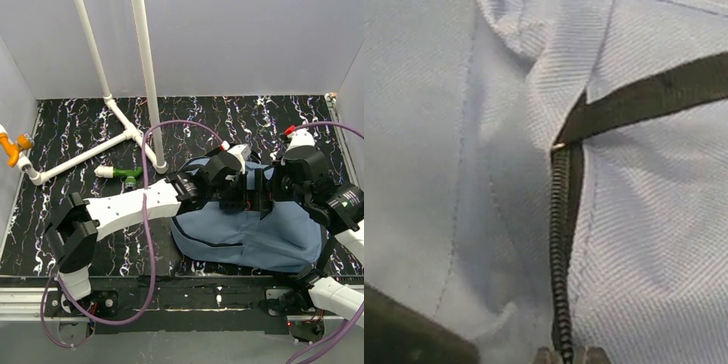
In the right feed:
pixel (460, 45) depth = 23 centimeters
pixel (470, 230) depth from viewpoint = 23 centimeters
measured distance pixel (449, 45) to pixel (394, 239) = 6 centimeters
pixel (449, 45) depth estimate = 23 centimeters
range pixel (460, 45) to pixel (470, 230) = 6 centimeters
camera range to pixel (394, 239) = 24 centimeters
